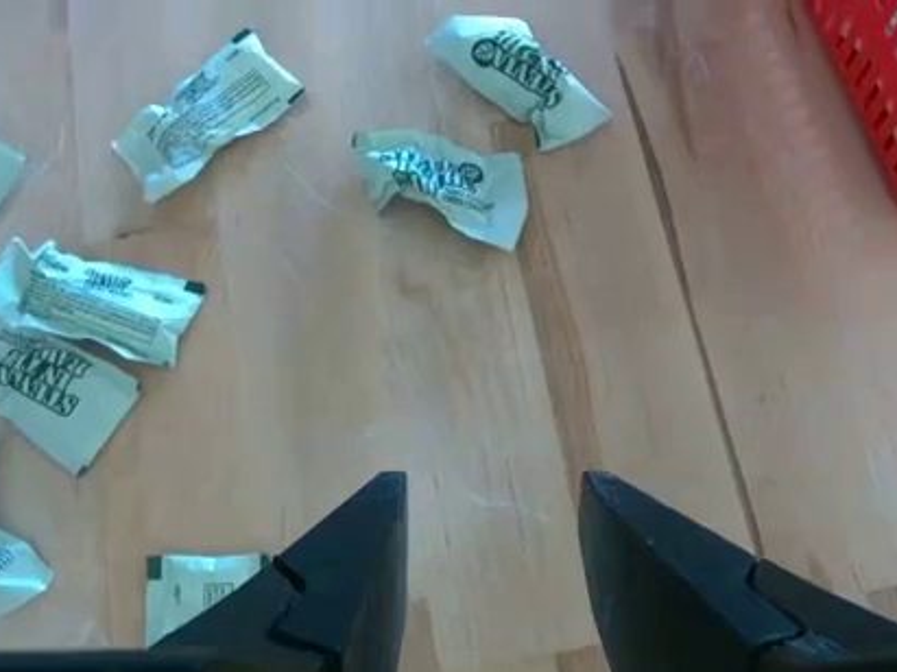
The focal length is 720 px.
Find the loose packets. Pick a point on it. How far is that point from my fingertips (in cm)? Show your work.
Where the fingertips would meet: pixel (510, 511), depth: about 10.9 cm
Loose packets: pixel (75, 328), depth: about 20.2 cm
Ahead = object depth - fingertip depth = 20.2 - 10.9 = 9.3 cm
Right of the fingertips: about -11.5 cm
Down from the fingertips: about -3.6 cm
Distance = sqrt(ahead^2 + right^2 + down^2) = sqrt(9.3^2 + (-11.5)^2 + (-3.6)^2) = 15.2 cm
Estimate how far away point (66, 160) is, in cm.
22.6
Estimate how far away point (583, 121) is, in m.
0.21
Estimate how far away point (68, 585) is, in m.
0.20
